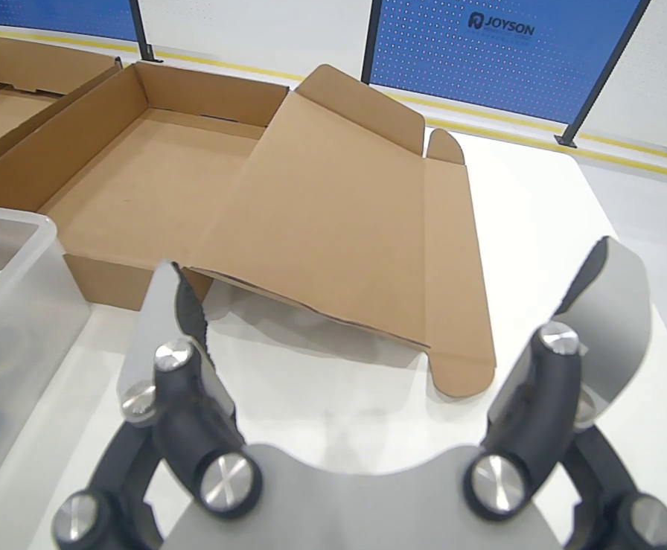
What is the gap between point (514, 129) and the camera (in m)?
2.23

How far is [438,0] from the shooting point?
182.1 centimetres

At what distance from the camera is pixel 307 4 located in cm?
198.9

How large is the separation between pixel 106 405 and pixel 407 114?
456 mm

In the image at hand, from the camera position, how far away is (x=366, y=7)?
193.4 cm

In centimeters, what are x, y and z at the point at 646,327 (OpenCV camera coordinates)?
(7.3, 1.3, 7.5)

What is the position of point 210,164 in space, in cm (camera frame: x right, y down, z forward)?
(-15.2, -13.7, 44.6)

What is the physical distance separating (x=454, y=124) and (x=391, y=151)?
203.2 centimetres

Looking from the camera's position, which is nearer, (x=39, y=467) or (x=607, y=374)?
(x=607, y=374)

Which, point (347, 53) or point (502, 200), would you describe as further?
point (347, 53)

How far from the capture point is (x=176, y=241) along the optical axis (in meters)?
0.37

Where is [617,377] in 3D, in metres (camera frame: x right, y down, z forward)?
(0.065, 0.024, 0.076)

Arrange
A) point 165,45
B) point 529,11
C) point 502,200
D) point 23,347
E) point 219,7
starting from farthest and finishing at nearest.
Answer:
point 165,45 > point 219,7 > point 529,11 > point 502,200 > point 23,347

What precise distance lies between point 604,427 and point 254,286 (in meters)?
0.31

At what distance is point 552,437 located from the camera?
6.6 cm

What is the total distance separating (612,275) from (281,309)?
0.28m

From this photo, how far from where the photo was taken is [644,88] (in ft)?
6.18

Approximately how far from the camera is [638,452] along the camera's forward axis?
27.1cm

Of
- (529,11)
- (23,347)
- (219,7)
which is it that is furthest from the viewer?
(219,7)

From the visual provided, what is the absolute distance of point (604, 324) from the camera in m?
0.08

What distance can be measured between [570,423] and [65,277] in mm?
312

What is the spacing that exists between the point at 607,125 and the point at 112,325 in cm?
291.9

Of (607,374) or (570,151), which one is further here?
(570,151)
